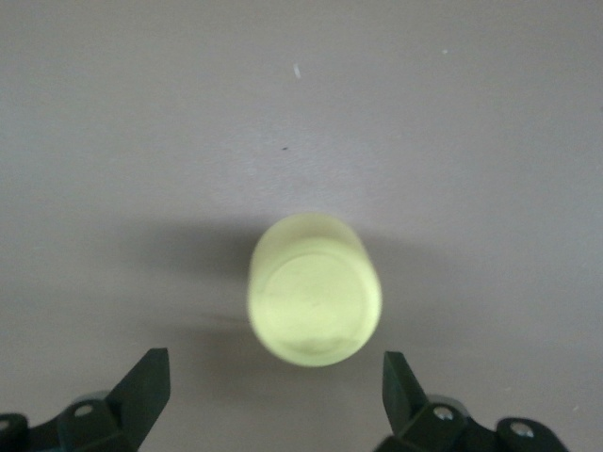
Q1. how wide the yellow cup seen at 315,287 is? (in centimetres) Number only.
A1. 5.6

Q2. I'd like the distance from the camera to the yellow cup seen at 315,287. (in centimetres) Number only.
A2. 15.3

